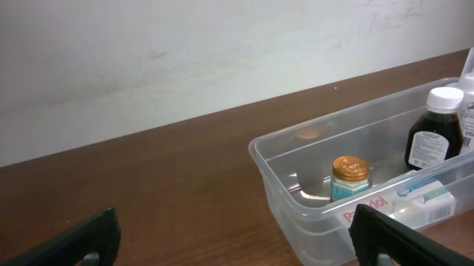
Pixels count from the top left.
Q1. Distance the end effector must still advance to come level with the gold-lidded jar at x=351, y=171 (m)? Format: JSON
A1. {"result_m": 0.161}

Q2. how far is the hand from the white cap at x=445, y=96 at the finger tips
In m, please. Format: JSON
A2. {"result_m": 0.299}

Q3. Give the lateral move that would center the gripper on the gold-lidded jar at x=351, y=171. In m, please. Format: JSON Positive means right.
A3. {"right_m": 0.133}

